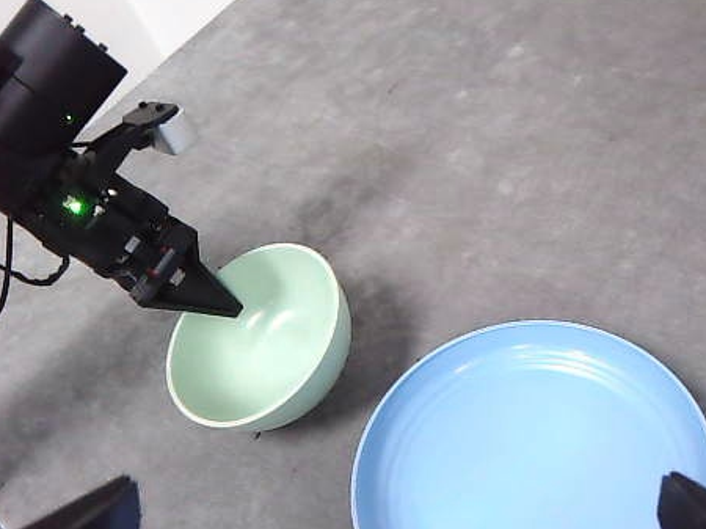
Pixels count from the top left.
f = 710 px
fingertip advance needed to reach the plate located at (x=535, y=488) (inches):
9
tool tip to the bowl located at (x=278, y=338) along axis (inches):
15
hand lateral shift for the plate located at (x=535, y=488) (inches; count right as positive):
3
side offset from the jaws to the bowl located at (x=278, y=338) (inches; count right as positive):
-3
